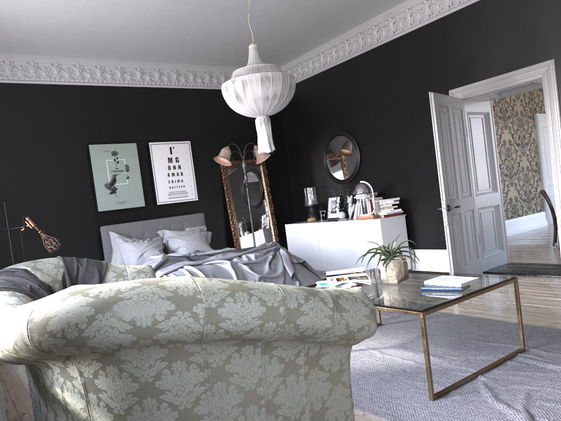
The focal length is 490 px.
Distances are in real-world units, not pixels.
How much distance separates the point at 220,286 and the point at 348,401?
90 centimetres

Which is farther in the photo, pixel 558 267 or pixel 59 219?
pixel 59 219

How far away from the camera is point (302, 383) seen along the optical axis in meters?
1.95

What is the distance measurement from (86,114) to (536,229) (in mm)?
9227

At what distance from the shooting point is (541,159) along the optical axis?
35.9ft

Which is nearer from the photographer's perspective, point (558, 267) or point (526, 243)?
point (558, 267)

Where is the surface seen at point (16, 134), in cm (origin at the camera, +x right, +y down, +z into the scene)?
(-383, -125, 704)

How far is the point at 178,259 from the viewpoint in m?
6.17

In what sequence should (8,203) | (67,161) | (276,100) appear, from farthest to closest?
(67,161)
(8,203)
(276,100)

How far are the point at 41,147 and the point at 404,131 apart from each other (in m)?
5.44

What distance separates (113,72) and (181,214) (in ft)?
8.43

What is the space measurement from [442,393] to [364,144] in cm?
558

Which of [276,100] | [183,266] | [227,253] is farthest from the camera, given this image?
[227,253]

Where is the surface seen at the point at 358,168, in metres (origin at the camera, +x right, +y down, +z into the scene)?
(1.31, -0.87, 8.21)

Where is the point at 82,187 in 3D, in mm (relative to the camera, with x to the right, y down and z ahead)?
(-3073, -504, 7538)

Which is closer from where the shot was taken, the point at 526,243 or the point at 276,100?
the point at 276,100

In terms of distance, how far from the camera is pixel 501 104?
10.2 m

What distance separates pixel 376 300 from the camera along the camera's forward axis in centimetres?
338

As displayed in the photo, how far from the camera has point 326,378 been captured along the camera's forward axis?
2.03 m

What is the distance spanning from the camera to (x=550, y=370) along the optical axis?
10.4 feet

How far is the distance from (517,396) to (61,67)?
7.36 meters

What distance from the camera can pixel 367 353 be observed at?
156 inches

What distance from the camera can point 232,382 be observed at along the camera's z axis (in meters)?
1.78
